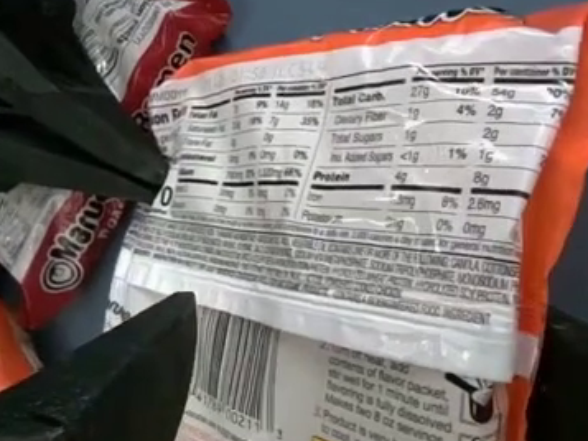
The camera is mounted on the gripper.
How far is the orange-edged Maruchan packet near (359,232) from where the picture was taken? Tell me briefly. Estimated at 4.1 inches.
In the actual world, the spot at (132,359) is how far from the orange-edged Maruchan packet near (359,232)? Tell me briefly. Roughly 1.9 inches in a straight line.
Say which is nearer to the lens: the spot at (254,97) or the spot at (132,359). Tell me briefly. The spot at (132,359) is in front.
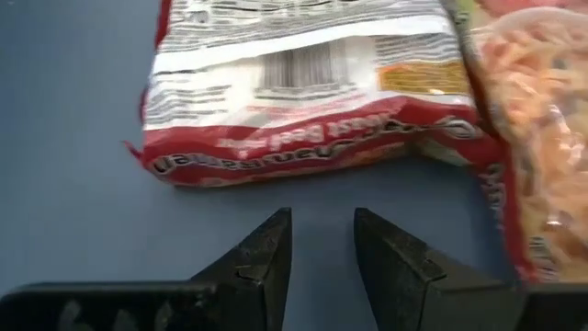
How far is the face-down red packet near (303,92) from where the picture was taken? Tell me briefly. Estimated at 3.8 inches.
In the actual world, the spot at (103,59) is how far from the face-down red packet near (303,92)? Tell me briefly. Roughly 4.7 inches in a straight line.
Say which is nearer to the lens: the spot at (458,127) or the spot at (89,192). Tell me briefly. The spot at (458,127) is in front.
